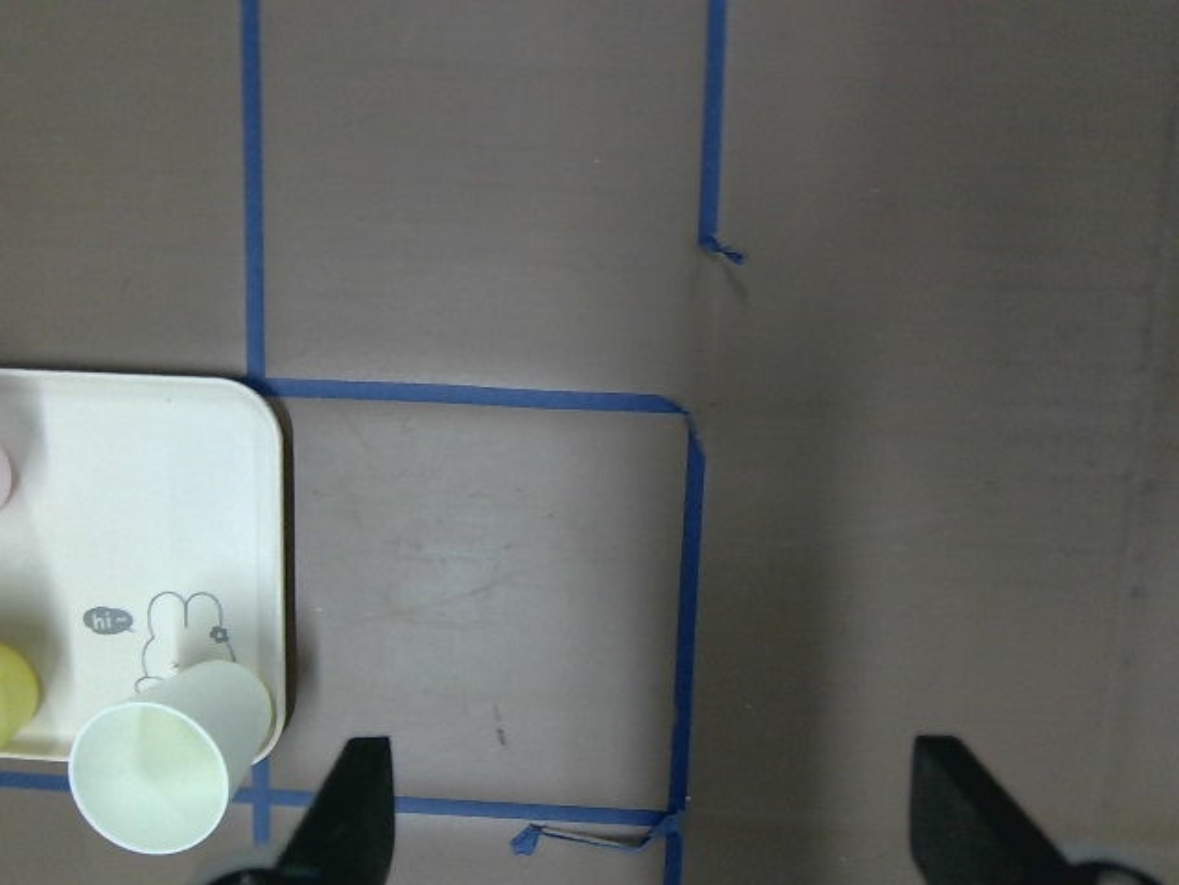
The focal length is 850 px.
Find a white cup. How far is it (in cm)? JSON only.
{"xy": [161, 760], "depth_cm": 46.6}
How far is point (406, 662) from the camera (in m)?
0.485
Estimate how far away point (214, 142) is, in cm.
44.9
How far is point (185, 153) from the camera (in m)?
0.450
